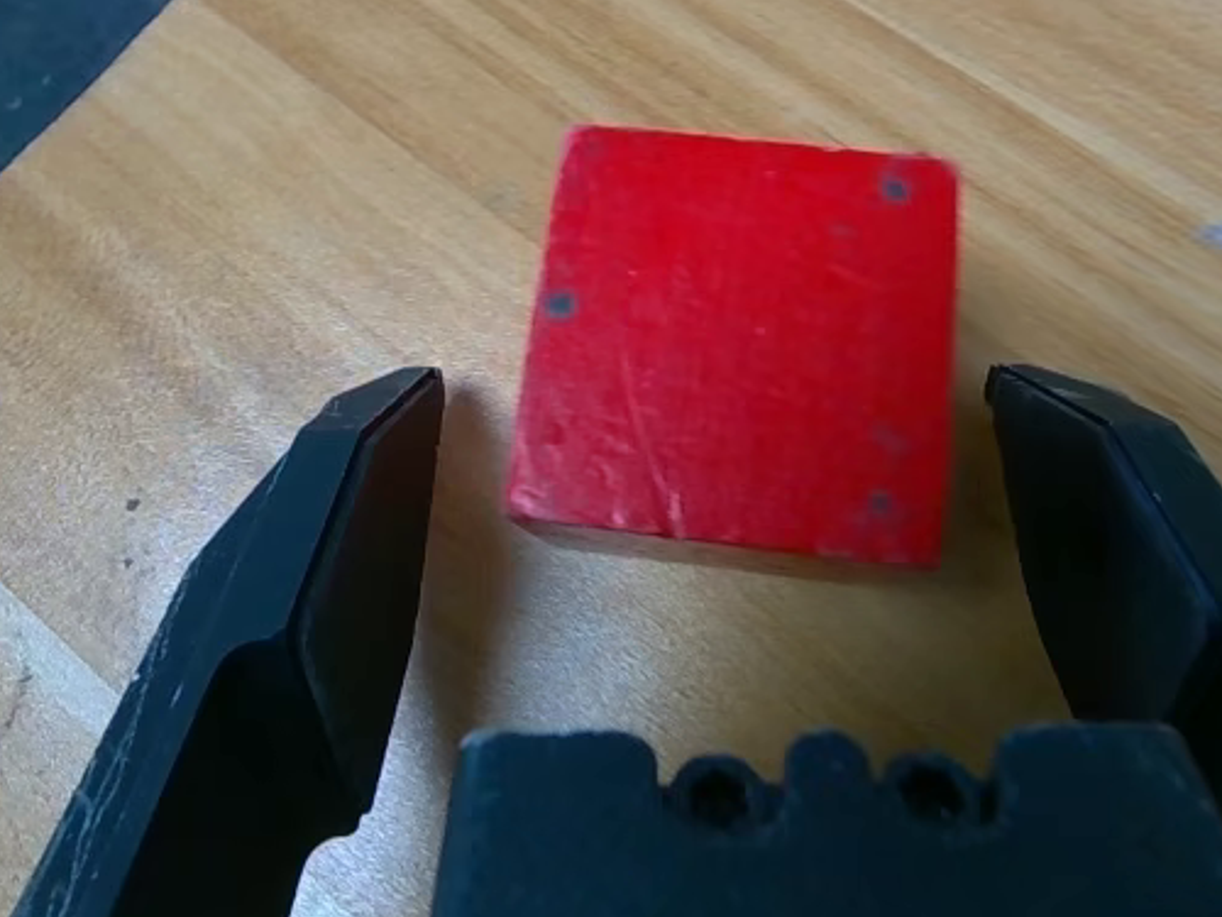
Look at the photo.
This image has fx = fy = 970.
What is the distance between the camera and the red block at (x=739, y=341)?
0.102 m
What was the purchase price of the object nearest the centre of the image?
The purchase price cannot be determined from the photo.
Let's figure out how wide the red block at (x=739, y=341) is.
0.045 m
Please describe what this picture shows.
The picture shows a red block with a few small dark spots resting on a wood-grained surface between the two dark jaws of a gripper.
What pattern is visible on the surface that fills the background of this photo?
The surface shows a streaked wood-grain pattern.
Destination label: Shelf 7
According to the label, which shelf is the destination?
Shelf 7
